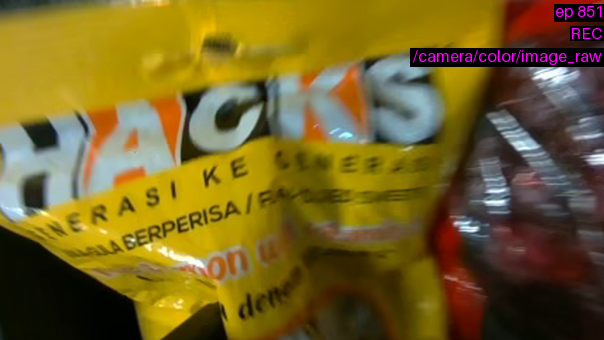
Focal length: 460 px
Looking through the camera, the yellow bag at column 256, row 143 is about 0.090 meters away.
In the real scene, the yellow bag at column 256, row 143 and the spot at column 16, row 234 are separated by 0.059 meters, point to point.
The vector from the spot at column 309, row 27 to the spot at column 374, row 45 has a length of 0.013 meters.
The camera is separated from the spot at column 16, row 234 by 0.107 meters.
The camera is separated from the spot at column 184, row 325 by 0.085 meters.
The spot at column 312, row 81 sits 0.091 meters from the camera.
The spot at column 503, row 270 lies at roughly 0.098 meters from the camera.
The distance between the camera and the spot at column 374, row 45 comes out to 0.089 meters.
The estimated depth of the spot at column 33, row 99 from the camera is 0.088 meters.
